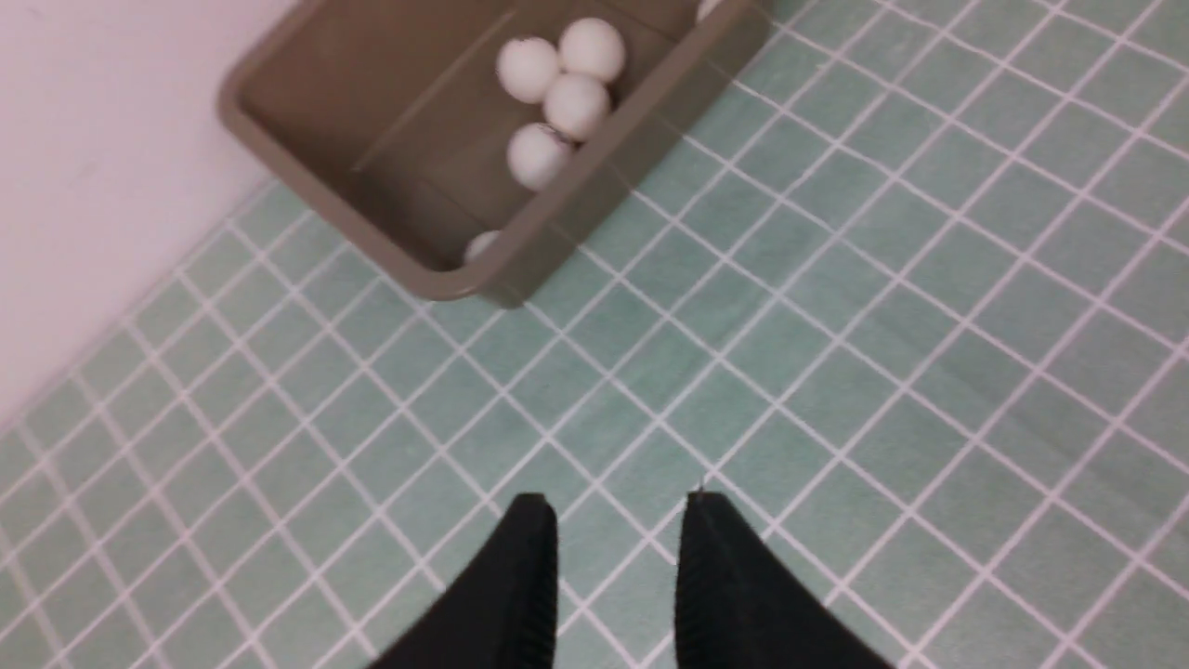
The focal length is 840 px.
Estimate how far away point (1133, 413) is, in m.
0.39
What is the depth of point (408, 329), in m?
0.50
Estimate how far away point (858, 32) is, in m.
0.53
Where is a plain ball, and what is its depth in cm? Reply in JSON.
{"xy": [539, 147], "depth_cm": 48.0}
